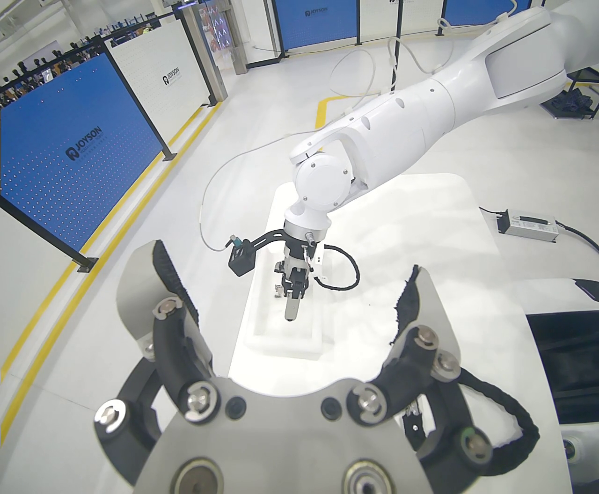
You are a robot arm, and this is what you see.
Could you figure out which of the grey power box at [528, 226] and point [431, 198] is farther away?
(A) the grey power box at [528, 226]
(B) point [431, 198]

A

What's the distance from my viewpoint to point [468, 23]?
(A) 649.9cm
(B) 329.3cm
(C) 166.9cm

B

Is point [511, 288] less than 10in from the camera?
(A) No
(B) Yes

A

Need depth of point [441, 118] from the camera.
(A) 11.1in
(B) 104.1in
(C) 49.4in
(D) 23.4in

A

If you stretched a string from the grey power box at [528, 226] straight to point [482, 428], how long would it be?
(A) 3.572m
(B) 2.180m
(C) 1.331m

C

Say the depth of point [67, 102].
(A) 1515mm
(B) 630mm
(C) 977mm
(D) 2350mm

A

